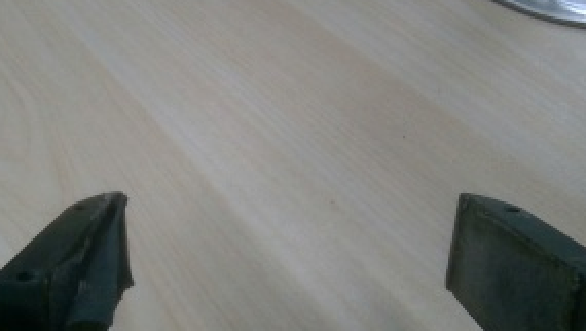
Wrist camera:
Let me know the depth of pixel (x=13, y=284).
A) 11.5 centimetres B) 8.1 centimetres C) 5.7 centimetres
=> C)
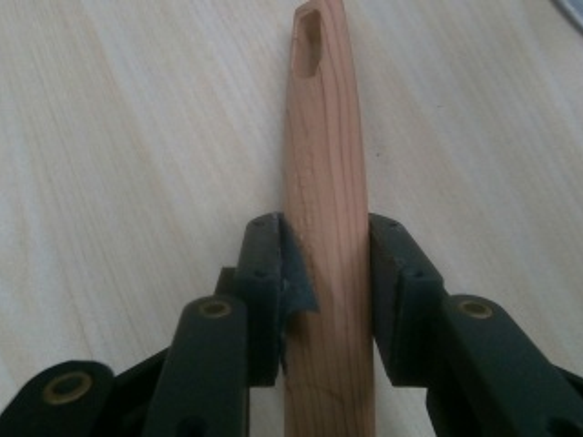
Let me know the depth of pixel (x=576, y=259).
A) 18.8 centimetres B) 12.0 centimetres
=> B)
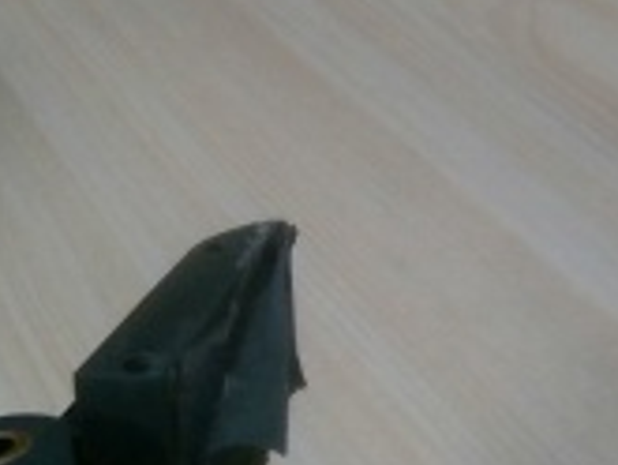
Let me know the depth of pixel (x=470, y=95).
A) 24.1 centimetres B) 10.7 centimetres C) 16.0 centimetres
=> A)
